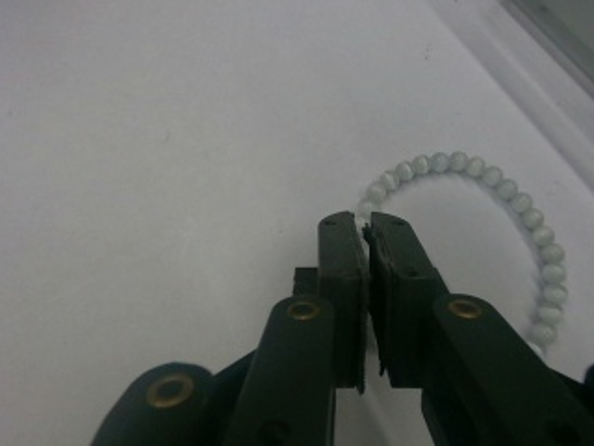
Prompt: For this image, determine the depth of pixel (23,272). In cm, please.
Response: It's 12.3 centimeters away.

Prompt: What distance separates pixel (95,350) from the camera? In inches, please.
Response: It's about 4.5 inches away.

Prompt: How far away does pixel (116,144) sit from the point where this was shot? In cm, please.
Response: Approximately 13.7 centimeters.

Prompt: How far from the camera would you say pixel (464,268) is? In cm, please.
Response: About 11.3 centimeters.

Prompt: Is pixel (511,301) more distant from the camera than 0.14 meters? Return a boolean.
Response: False

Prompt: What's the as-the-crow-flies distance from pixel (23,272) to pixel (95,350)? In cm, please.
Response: I'd say 3.4 centimeters.

